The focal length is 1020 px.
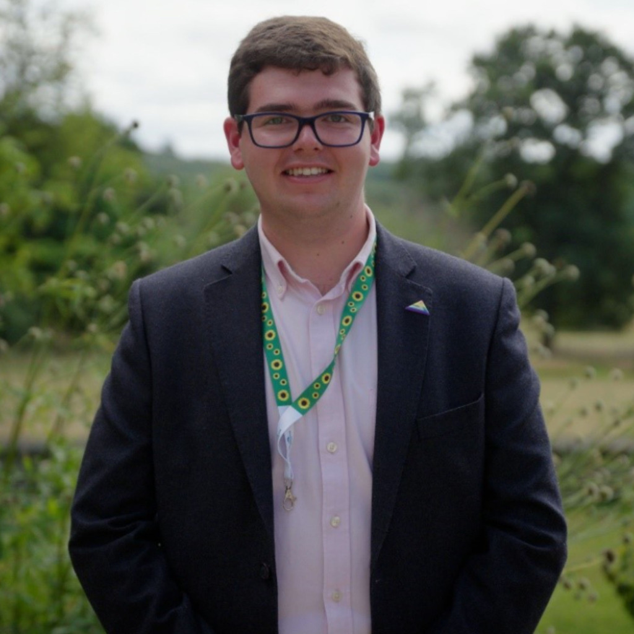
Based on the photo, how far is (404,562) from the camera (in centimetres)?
212

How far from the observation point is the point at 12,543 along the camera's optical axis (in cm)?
352

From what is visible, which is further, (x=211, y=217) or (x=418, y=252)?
(x=211, y=217)

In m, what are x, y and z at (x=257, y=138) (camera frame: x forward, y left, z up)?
(2.13, 0.13, 0.37)

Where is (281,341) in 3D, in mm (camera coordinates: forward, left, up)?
(2189, 77, -53)

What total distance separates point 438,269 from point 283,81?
538 millimetres

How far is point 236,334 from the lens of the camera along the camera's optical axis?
7.16 feet

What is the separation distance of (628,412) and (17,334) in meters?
9.57

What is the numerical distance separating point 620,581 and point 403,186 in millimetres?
26405

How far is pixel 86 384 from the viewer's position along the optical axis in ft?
13.2

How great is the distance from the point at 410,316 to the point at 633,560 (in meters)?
2.24

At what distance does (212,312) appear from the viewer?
2217 millimetres

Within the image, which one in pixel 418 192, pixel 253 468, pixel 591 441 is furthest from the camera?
pixel 418 192

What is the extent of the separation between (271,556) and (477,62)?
100 ft

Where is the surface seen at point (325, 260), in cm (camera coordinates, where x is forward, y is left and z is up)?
(221, -2, 12)

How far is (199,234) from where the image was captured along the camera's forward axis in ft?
12.1

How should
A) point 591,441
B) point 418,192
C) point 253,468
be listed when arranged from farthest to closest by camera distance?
point 418,192 > point 591,441 > point 253,468

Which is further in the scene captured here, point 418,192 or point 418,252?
point 418,192

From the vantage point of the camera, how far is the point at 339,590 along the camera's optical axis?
2.10 m

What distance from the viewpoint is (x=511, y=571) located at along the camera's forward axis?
2.09 meters

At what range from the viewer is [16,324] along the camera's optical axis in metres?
13.6

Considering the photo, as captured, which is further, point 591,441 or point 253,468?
point 591,441

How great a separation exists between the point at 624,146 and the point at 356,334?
30646 mm
